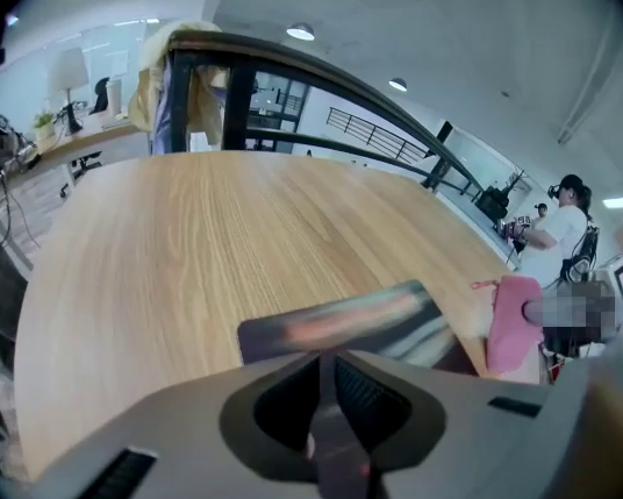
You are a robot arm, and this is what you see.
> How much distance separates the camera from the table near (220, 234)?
18.1 cm.
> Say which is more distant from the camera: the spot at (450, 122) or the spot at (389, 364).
The spot at (450, 122).
